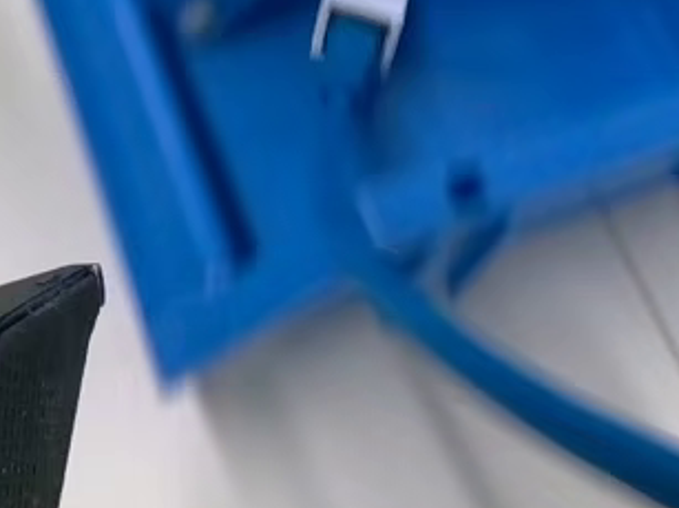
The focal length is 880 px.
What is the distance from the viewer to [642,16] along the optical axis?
0.863 ft

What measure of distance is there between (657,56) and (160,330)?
0.17 meters

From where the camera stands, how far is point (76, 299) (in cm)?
9.3

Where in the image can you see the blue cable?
(549, 409)

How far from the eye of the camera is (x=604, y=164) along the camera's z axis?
159 millimetres

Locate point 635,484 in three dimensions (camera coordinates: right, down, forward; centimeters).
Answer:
(2.7, 2.1, 8.2)

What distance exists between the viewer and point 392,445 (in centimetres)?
21.8

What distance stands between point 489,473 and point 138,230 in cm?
10.5

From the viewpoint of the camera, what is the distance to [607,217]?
241 millimetres

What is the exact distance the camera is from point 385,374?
222mm

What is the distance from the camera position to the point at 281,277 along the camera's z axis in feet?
0.53

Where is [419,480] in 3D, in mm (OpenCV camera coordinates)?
(19, 55, 217)

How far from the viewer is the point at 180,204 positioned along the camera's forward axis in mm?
175

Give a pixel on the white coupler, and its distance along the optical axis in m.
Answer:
(368,1), 0.217 m
